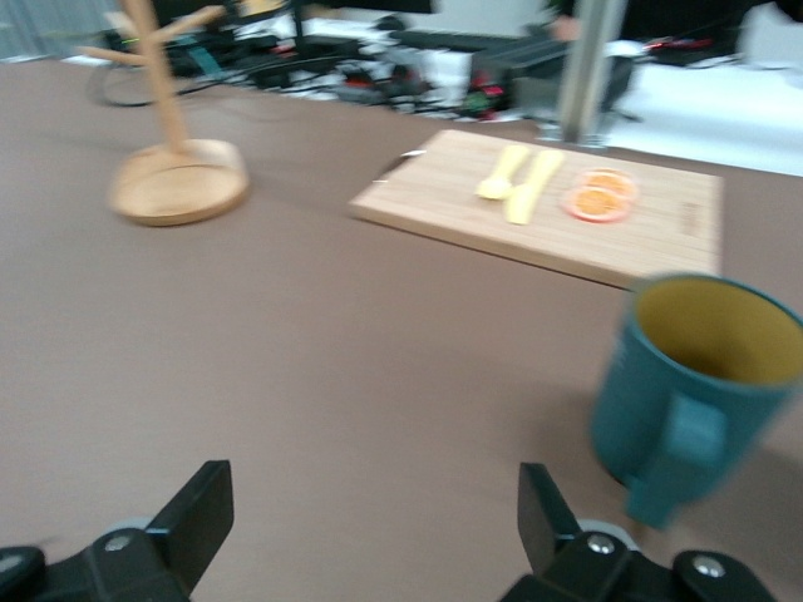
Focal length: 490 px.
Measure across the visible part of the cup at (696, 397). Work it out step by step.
Actual size: about 13.0 cm
Edges: (651, 528), (737, 282)
Size in pixels = sqrt((737 - 651)^2 + (528 - 282)^2) = 261 px
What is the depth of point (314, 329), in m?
0.367
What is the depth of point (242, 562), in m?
0.235
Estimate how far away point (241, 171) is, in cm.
56.6
